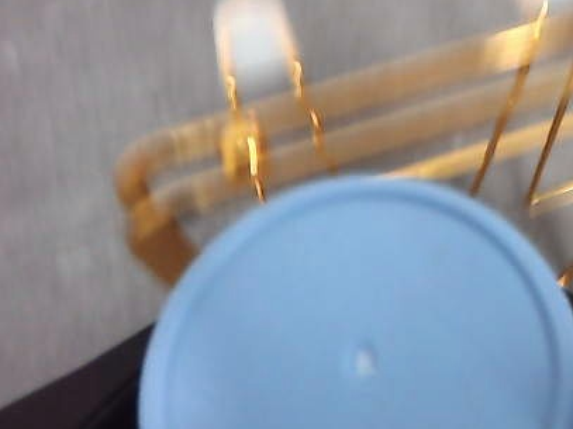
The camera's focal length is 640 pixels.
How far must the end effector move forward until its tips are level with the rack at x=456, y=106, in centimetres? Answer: About 21.8 centimetres.
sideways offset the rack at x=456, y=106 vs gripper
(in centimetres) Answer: That's 4.0 centimetres to the right.
